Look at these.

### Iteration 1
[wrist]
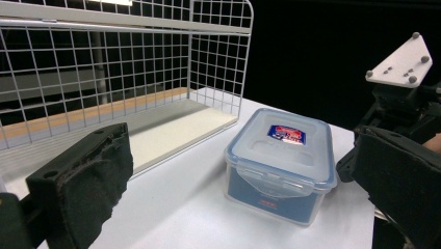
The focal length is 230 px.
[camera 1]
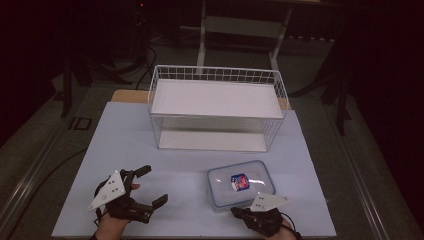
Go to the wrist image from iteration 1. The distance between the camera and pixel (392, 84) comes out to 9.4 inches.

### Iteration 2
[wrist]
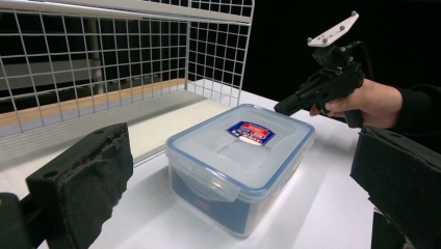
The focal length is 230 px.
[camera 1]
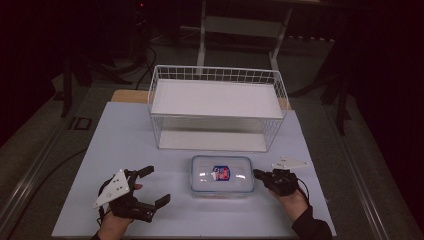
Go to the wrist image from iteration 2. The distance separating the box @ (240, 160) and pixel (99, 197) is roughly 6.9 inches.
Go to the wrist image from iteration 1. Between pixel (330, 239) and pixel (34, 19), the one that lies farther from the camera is pixel (330, 239).

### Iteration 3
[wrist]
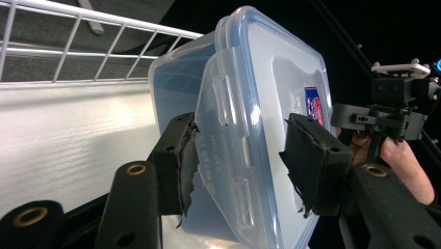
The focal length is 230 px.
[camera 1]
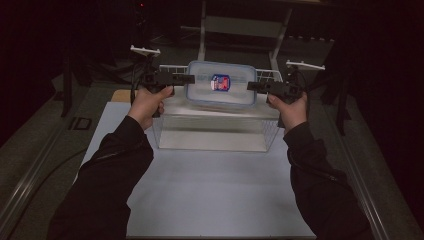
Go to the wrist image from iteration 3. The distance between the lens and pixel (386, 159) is 10.3 inches.
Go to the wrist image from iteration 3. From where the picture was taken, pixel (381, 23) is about 36.8 inches away.
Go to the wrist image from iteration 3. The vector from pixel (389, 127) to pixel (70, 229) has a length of 11.1 inches.
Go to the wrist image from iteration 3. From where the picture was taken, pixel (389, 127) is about 9.3 inches away.
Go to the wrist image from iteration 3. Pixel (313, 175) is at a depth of 3.1 inches.
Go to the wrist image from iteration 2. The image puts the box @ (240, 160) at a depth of 9.2 inches.
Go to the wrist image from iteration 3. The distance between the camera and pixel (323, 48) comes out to 40.2 inches.
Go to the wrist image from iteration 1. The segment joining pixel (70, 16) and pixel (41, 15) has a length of 0.8 inches.
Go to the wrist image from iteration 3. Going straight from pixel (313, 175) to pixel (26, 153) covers 13.0 inches.
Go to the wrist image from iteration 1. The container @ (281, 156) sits 10.7 inches from the camera.
